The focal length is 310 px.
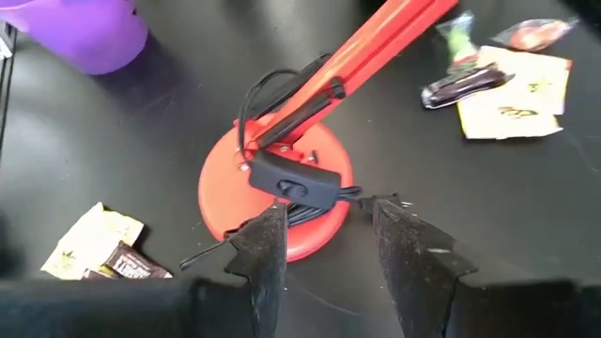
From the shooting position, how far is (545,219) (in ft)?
0.855

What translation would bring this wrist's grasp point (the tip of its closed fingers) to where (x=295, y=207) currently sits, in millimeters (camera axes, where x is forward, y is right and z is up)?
(139, -14, -14)

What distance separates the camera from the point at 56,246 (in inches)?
12.46

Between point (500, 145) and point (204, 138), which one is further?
point (204, 138)

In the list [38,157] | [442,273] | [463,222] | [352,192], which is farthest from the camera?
[38,157]

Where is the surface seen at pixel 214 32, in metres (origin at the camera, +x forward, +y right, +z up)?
(0.411, -0.115, 0.184)

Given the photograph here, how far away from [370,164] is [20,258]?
0.378 metres

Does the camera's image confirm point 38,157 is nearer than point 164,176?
No

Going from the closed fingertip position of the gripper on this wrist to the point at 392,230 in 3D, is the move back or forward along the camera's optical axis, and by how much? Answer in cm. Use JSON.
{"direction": "back", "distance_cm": 2.1}

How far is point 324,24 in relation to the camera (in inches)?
15.28

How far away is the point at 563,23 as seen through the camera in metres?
0.319

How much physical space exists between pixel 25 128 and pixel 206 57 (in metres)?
0.251

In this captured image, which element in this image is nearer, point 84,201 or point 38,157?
point 84,201

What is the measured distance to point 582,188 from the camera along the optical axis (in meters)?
0.266

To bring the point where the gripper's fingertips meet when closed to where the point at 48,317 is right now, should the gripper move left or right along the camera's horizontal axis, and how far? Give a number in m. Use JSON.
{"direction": "left", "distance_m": 0.039}

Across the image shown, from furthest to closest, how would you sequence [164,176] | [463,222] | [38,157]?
1. [38,157]
2. [164,176]
3. [463,222]

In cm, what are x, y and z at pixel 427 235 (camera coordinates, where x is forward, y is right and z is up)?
(7.7, 3.3, -1.7)

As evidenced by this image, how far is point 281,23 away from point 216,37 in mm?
89

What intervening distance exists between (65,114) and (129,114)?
95mm

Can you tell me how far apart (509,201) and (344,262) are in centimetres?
15.8

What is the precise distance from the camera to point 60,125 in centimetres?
38.4

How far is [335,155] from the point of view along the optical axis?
0.932 feet

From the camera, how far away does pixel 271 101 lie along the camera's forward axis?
205mm

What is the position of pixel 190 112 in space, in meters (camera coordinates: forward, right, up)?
(0.362, -0.130, 0.066)

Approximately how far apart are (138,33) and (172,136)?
0.549 ft

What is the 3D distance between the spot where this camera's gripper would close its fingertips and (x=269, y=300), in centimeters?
3.9

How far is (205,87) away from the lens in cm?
37.4
